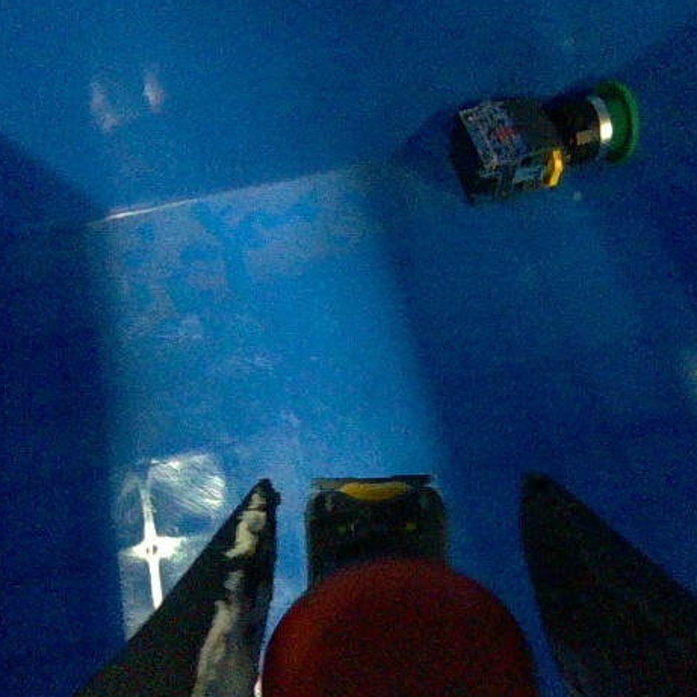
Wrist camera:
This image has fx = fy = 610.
* **the red button at pixel (x=398, y=643) camera distance (m):** 0.07
